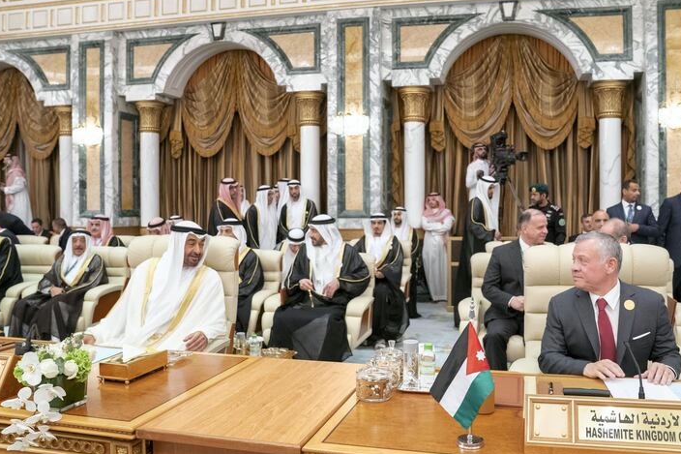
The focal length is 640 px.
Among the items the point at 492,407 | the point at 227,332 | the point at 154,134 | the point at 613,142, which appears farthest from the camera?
the point at 154,134

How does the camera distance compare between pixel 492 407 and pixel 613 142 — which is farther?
pixel 613 142

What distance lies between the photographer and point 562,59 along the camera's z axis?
8597 millimetres

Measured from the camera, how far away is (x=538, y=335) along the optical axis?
138 inches

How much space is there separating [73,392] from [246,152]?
26.9 feet

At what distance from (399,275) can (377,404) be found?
433 cm

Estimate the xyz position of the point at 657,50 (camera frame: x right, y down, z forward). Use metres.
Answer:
(3.81, -2.12, 7.59)

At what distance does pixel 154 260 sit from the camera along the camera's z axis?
12.5 feet

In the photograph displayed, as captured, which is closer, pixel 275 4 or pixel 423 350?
pixel 423 350

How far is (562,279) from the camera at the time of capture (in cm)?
351

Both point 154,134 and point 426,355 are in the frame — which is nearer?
point 426,355

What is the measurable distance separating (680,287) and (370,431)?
572cm

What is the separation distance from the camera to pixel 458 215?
918 centimetres

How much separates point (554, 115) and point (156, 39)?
5762 mm

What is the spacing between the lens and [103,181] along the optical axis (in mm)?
9358

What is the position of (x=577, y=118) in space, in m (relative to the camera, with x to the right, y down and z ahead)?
(3.25, -1.48, 8.67)

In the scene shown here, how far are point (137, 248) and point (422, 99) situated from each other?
507cm

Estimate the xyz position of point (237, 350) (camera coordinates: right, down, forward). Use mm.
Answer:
(-626, 753, 3895)

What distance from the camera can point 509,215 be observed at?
8997mm

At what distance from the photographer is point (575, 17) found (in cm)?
791

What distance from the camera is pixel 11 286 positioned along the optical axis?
20.1ft

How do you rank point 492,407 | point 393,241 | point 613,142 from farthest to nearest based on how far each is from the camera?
point 613,142
point 393,241
point 492,407

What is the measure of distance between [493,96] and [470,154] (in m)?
0.86
